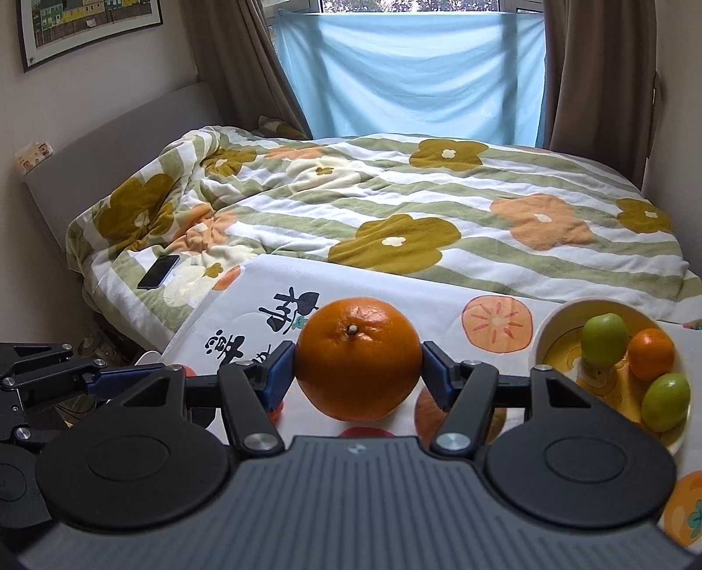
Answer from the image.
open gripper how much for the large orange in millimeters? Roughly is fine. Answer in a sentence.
The span of the large orange from edge to edge is 51 millimetres.
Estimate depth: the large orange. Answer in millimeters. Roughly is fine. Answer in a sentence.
The large orange has a depth from the camera of 117 millimetres.
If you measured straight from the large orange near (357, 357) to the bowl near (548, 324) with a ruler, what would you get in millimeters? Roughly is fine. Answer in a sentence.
The bowl lies at a distance from the large orange of about 240 millimetres.
